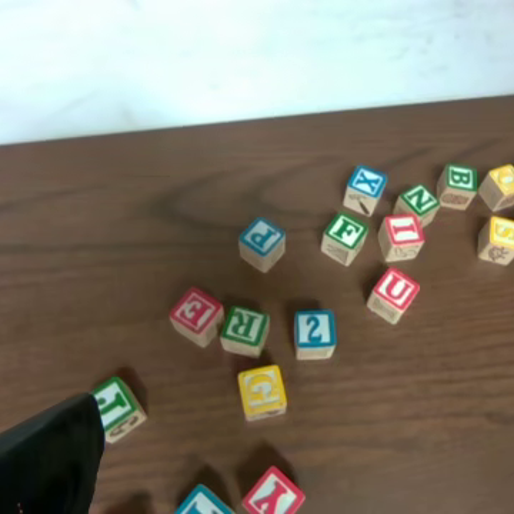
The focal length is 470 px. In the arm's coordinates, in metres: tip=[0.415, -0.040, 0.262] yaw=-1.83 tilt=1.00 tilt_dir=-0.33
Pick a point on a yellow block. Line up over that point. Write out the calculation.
Yellow block: at (263, 391)
Going straight down, the gripper lands at: (277, 496)
Gap right in the picture: about -0.014 m
Gap up in the picture: about 0.067 m
Picture right, in the arm's axes = (cos(yaw), sin(yaw)) = (cos(-1.83), sin(-1.83)) = (-0.256, -0.967)
Picture up, in the arm's axes = (-sin(yaw), cos(yaw)) = (0.967, -0.256)
Move = gap right * picture right + gap up * picture up = -0.014 * (-0.256, -0.967) + 0.067 * (0.967, -0.256) = (0.068, -0.004) m
New position = tip + move = (0.415, -0.040) + (0.068, -0.004) = (0.483, -0.044) m
Length of the move = sqrt(0.068^2 + (-0.004)^2) = 0.068 m
Lined up already (within 0.02 m)? 0.068 >= 0.02, so no
